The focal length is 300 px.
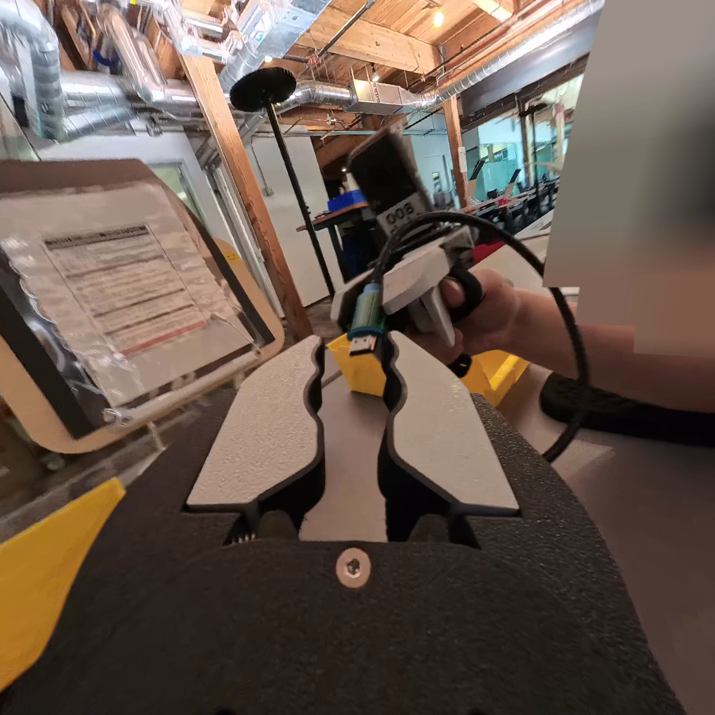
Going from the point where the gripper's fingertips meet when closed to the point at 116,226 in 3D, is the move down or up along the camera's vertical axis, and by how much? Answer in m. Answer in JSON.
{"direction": "up", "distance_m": 0.177}

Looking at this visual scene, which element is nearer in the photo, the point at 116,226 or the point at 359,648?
the point at 359,648

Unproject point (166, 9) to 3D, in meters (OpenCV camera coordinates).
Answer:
(-1.354, -2.463, 2.123)

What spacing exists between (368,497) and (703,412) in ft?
1.102

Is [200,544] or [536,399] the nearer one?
[200,544]

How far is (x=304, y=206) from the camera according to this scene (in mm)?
1993

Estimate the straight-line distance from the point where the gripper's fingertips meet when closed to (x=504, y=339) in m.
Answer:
0.178

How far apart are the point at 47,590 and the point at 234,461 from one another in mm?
394

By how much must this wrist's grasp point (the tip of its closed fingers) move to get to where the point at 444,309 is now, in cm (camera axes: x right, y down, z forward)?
(5.4, -2.0, 3.8)

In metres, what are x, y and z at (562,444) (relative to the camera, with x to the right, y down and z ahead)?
(0.175, 0.074, 0.257)

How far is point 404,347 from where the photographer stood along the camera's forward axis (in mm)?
116

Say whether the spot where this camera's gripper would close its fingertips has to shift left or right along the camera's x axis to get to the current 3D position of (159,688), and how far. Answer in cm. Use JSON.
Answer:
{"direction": "left", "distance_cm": 2.4}

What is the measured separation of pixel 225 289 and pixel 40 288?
21.6 centimetres

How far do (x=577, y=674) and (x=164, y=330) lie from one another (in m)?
0.504

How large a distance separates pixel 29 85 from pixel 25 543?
3.337 m

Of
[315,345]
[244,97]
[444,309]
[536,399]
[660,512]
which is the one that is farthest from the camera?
[244,97]

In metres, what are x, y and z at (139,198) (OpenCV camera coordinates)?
(-0.326, -0.238, 0.448)

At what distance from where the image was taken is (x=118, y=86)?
260.6 centimetres

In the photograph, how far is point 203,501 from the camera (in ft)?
0.205

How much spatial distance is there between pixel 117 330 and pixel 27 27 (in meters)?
2.813

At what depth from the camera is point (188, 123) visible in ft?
11.651

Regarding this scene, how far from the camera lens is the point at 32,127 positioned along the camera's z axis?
238.4 centimetres

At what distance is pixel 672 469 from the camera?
26.9 cm

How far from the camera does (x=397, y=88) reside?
15.757ft

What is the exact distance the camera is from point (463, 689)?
0.125ft

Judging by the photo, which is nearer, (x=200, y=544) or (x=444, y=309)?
(x=200, y=544)

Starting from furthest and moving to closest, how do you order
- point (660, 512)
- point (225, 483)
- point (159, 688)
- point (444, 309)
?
point (660, 512) > point (444, 309) > point (225, 483) > point (159, 688)
